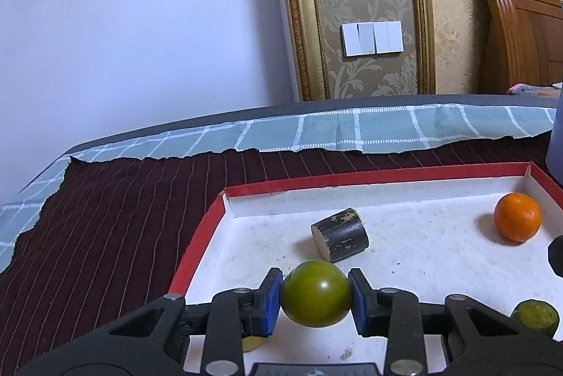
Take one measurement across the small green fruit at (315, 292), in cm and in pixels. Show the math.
True size ≈ 3.0 cm
Edge pixels: (315, 260), (315, 327)
Size in pixels = 327 − 260 = 67 px
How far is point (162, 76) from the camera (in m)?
0.763
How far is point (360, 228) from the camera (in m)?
0.229
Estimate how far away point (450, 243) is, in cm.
23.9
